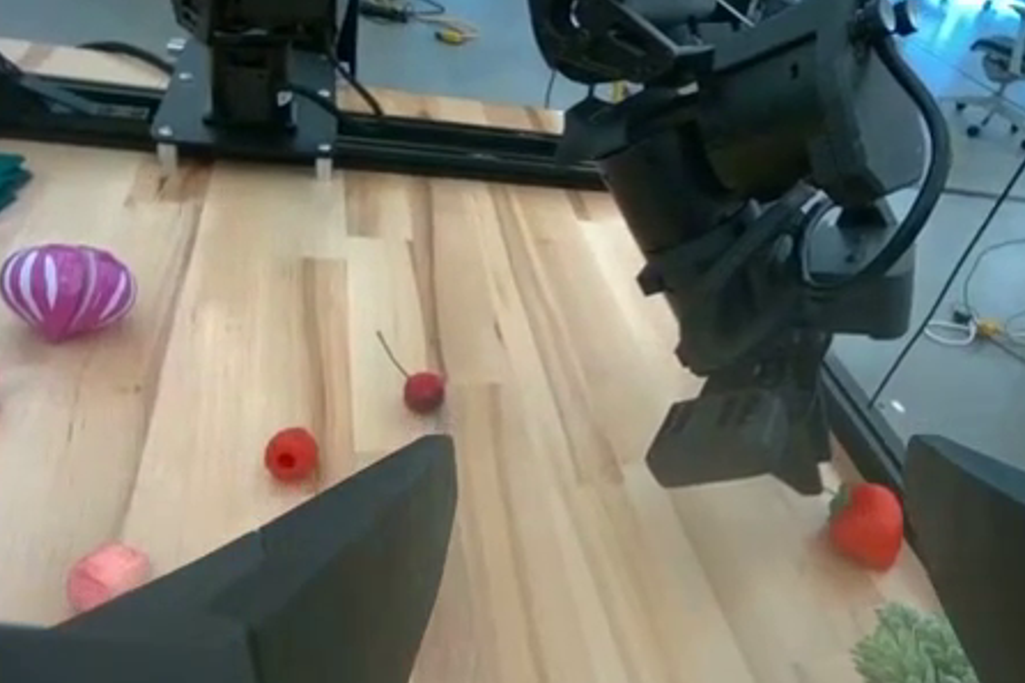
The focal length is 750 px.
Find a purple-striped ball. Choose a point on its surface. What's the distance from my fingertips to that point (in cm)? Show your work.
Where the fingertips would meet: at (694, 459), depth ≈ 10.9 cm
Purple-striped ball: at (67, 288), depth ≈ 36.2 cm
Ahead = object depth - fingertip depth = 36.2 - 10.9 = 25.3 cm
Right of the fingertips ≈ -28.3 cm
Down from the fingertips ≈ -4.0 cm
Total distance = √(ahead² + right² + down²) = √(25.3² + (-28.3)² + (-4.0)²) = 38.2 cm
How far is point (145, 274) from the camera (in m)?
0.44
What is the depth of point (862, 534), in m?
0.40
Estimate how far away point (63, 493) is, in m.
0.32
